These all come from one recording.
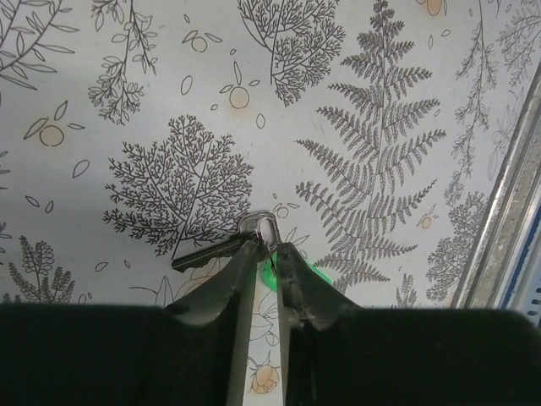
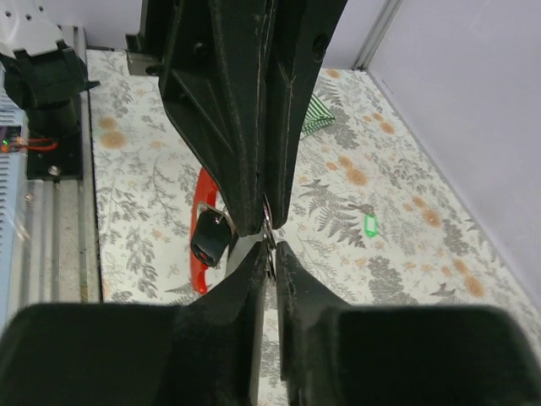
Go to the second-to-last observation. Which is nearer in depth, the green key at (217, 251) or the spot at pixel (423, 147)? the green key at (217, 251)
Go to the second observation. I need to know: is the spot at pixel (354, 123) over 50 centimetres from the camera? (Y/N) Y
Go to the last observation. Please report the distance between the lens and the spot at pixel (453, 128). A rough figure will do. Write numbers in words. seventy-five centimetres
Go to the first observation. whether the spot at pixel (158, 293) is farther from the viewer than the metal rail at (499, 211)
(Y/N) N
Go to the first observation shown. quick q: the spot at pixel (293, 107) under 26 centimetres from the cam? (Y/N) Y
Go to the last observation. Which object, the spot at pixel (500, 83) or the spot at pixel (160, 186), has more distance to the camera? the spot at pixel (500, 83)
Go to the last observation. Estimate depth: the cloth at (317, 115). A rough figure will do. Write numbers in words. seventy-two centimetres
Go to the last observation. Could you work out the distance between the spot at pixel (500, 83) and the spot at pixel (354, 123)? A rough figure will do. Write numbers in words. twenty-nine centimetres
